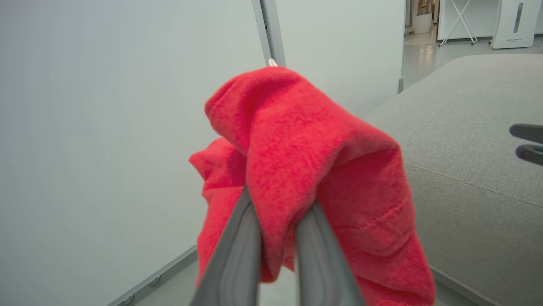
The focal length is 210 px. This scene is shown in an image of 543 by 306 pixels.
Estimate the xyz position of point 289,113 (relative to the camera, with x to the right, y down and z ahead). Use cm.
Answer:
(0.7, -1.3, 8.1)

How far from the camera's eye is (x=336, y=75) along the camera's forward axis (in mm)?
861

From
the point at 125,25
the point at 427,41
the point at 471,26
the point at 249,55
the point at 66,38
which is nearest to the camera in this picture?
the point at 66,38

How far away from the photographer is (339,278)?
5.3cm

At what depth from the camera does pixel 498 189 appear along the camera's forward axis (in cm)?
30.4

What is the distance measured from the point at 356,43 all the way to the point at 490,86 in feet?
1.66

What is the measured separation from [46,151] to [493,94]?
1.00m

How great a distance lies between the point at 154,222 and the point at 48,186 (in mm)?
236

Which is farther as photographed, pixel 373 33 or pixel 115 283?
pixel 373 33

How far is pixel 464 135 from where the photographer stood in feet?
1.30

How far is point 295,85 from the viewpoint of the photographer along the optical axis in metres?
0.09

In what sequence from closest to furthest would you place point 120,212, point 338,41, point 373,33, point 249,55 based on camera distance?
point 120,212 < point 249,55 < point 338,41 < point 373,33

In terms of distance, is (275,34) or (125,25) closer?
(125,25)

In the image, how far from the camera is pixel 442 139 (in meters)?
0.41

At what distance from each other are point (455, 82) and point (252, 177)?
81.6 cm

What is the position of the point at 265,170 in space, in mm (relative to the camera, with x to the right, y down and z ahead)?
(-2, 9, 77)

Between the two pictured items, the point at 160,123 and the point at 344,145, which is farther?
the point at 160,123

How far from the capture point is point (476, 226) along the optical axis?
32.0 centimetres

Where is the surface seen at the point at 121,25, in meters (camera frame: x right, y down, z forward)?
(-0.305, -0.247, 0.405)

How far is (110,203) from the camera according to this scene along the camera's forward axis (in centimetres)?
47.0

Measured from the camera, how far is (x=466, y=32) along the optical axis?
8.528ft

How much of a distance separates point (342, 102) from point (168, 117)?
724mm
